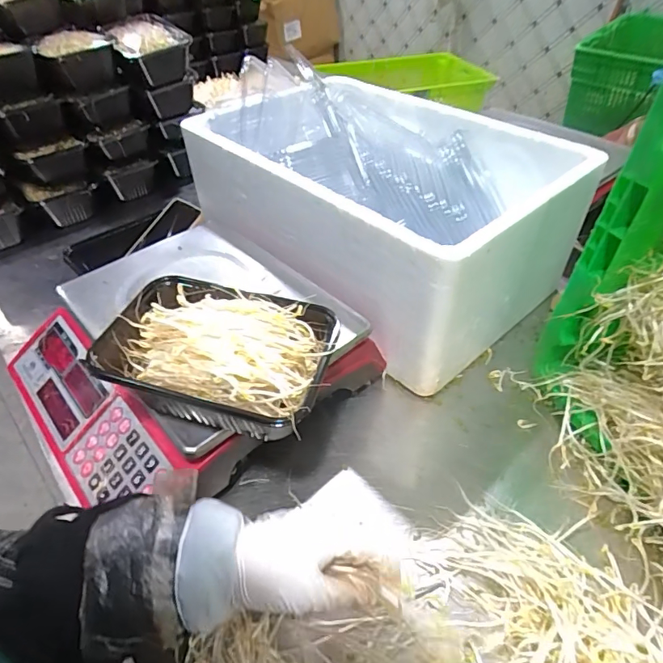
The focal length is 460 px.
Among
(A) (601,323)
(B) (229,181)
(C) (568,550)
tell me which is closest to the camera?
(C) (568,550)

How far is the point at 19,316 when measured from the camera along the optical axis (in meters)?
0.69

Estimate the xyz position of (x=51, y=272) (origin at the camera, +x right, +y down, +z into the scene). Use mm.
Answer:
(-463, -98, 764)

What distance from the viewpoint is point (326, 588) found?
29.6 centimetres

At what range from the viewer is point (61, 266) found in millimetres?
772

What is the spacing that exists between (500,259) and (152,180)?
2.500 feet

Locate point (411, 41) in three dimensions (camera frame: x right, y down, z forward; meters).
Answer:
(0.384, -1.397, 2.231)

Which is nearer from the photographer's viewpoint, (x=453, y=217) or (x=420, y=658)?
(x=420, y=658)

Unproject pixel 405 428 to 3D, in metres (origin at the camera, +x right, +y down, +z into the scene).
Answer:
(0.083, 0.109, 0.517)

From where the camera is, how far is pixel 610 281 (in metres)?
0.44

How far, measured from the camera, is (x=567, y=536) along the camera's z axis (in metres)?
0.42

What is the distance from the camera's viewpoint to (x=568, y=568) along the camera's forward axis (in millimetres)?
390

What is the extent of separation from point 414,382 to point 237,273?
0.24m

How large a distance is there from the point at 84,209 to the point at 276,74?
1.520 ft

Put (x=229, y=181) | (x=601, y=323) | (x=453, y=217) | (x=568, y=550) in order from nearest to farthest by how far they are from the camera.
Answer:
(x=568, y=550) → (x=601, y=323) → (x=453, y=217) → (x=229, y=181)

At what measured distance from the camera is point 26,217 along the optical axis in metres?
0.82

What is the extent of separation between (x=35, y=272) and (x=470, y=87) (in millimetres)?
1446

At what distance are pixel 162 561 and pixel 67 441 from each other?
0.792ft

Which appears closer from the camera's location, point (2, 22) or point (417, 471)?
point (417, 471)

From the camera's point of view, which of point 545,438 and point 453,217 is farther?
point 453,217

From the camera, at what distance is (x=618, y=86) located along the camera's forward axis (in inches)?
54.14

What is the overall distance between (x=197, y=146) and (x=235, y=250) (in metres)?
0.18

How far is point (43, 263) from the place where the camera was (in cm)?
77.8
